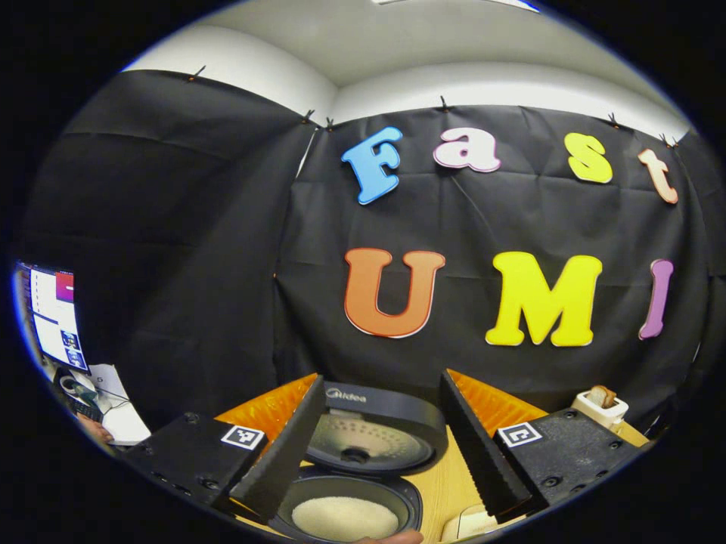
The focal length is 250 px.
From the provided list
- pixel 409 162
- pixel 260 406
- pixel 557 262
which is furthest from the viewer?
pixel 409 162

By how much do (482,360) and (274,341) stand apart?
2.319 feet

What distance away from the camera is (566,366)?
0.439 metres

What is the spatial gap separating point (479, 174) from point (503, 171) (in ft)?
0.263

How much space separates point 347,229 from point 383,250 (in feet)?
0.543

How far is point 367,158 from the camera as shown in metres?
0.808

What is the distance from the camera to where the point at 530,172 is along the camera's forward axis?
0.537 meters

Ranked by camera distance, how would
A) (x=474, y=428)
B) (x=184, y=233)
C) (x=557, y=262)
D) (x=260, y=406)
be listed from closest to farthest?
(x=474, y=428) < (x=260, y=406) < (x=557, y=262) < (x=184, y=233)

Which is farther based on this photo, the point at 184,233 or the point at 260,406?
the point at 184,233

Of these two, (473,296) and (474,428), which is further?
(473,296)

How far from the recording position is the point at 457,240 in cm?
64.1

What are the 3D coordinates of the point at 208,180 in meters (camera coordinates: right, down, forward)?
(-0.536, -0.351, 0.638)

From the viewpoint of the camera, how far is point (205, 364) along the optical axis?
62.7cm

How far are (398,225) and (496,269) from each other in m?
0.334

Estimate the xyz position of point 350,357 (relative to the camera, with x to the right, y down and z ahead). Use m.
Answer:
(-0.043, 0.299, 0.704)

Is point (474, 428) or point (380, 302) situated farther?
point (380, 302)

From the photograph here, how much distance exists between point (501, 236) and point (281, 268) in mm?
724

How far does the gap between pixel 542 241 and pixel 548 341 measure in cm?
31.2

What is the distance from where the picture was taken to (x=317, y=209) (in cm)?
85.1

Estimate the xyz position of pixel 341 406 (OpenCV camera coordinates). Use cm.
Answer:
(-2.2, 13.3, 17.9)

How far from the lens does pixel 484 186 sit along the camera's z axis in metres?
0.606

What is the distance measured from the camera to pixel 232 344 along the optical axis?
27.89 inches

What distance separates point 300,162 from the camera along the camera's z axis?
0.912 meters
